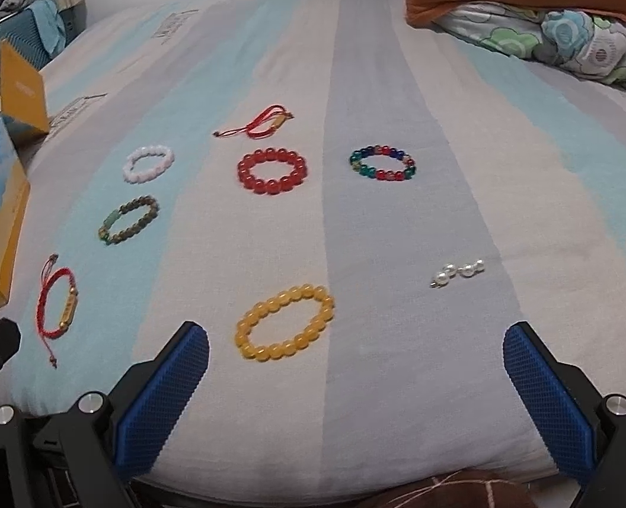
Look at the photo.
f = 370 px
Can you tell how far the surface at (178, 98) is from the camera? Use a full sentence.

From where the picture was taken, the surface at (178, 98) is about 0.545 meters away.

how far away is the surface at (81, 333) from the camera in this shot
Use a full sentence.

The z-distance from the camera to the surface at (81, 333) is 0.261 meters.

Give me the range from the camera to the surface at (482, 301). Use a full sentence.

In this image, the depth of the surface at (482, 301) is roughly 0.259 meters.

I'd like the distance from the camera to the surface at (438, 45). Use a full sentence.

The camera sees the surface at (438, 45) at a depth of 0.705 meters.

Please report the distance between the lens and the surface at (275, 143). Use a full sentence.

From the lens, the surface at (275, 143) is about 0.415 meters away.

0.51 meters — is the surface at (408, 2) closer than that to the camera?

Nope

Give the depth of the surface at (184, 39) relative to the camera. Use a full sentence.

The distance between the camera and the surface at (184, 39) comes out to 0.820 meters.

